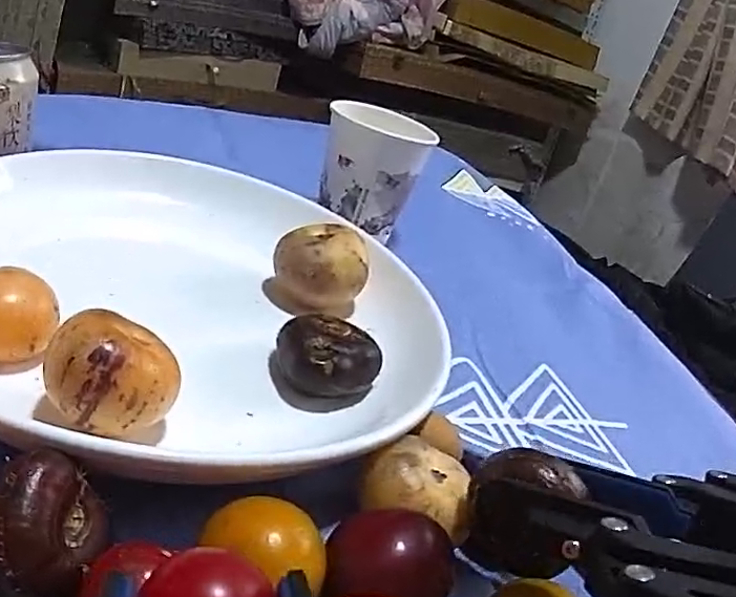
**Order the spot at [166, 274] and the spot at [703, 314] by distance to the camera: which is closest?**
the spot at [166, 274]

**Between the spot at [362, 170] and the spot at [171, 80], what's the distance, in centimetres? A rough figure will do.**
approx. 102 centimetres

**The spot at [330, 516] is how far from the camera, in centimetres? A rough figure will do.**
approx. 22 centimetres

